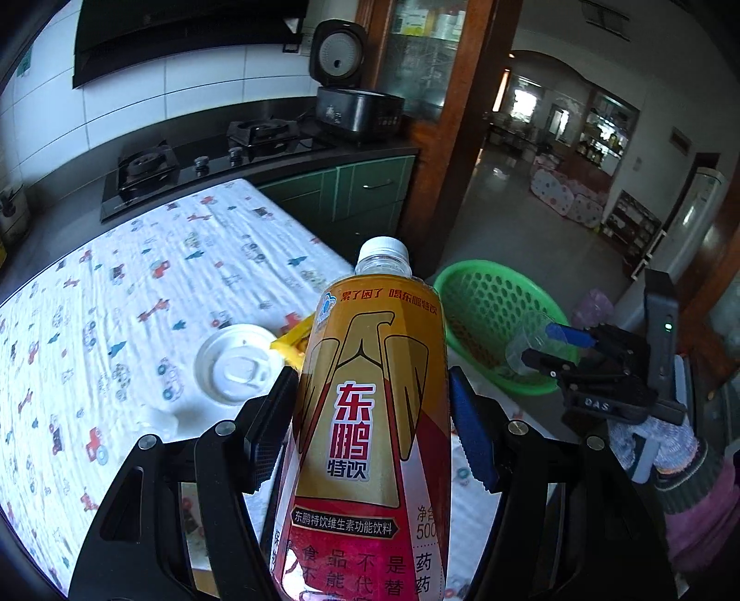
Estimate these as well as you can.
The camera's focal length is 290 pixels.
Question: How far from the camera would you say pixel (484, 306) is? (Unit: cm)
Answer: It's roughly 55.6 cm from the lens.

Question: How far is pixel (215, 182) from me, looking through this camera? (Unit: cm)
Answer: About 57.8 cm.

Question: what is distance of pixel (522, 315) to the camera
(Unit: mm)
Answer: It's about 517 mm away.

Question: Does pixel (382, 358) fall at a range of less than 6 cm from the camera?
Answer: no

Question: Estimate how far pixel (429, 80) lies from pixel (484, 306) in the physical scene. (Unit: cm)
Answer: Roughly 97.3 cm in a straight line.

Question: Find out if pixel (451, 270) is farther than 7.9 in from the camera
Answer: yes

